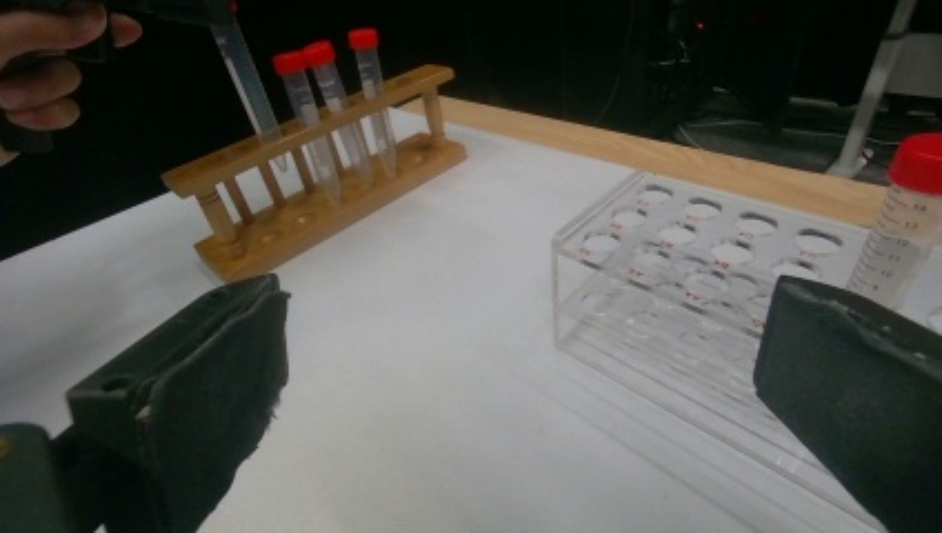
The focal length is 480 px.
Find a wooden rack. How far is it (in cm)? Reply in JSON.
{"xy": [256, 240], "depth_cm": 36.9}
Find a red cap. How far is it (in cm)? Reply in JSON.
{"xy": [916, 161], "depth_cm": 13.7}
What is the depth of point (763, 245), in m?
0.201
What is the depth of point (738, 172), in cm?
41.5
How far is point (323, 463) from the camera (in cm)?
22.8
